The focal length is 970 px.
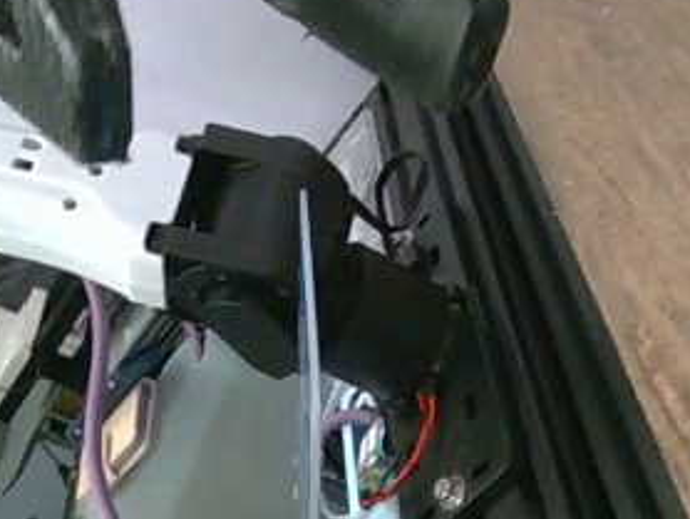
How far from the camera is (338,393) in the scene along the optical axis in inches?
21.38

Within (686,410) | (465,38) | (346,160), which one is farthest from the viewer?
(346,160)

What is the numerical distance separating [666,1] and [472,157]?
0.137 metres

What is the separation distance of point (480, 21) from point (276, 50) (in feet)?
2.048

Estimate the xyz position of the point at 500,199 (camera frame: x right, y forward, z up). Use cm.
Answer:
(8.0, 51.2, 3.0)

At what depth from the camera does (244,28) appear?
70.3 centimetres

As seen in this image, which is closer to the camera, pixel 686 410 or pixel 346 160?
pixel 686 410

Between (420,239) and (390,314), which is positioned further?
(420,239)

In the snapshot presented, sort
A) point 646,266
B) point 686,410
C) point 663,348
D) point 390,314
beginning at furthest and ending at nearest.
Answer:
point 390,314
point 646,266
point 663,348
point 686,410

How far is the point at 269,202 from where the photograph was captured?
1.301 ft

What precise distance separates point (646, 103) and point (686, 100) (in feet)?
0.081

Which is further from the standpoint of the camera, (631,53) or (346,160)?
(346,160)

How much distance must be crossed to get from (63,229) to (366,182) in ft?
0.971

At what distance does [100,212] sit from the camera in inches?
15.42

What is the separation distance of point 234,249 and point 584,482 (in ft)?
0.529

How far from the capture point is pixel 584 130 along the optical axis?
46.6 cm

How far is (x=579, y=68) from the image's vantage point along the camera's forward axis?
0.496m

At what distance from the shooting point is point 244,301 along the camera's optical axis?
38.7 cm

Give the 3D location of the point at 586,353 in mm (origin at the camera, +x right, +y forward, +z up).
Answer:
(97, 394, -38)

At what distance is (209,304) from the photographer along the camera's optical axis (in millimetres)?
390

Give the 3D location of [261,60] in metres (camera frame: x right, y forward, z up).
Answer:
(-0.062, 0.720, 0.145)

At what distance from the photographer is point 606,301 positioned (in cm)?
39.5

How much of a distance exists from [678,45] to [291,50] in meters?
0.343
